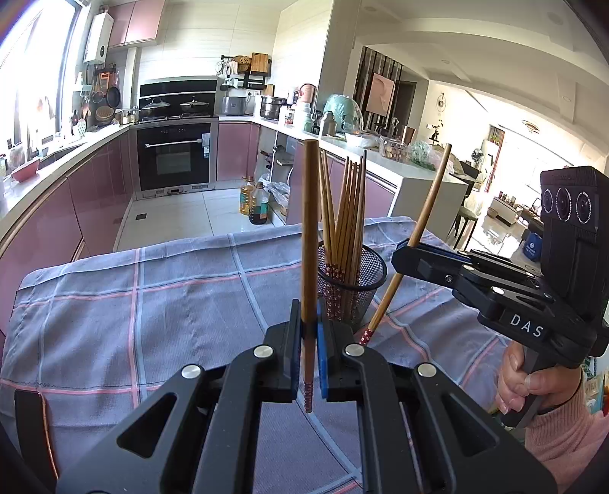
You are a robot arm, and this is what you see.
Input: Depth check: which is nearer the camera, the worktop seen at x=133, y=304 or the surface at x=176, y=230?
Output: worktop seen at x=133, y=304
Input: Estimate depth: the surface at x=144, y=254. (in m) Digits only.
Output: 0.323
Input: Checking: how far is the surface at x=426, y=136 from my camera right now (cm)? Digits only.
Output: 398.1
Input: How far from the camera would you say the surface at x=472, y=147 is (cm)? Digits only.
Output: 462.6
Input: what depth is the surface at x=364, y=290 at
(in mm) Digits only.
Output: 224
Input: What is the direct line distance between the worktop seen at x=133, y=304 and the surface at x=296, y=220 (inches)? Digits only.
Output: 53.6
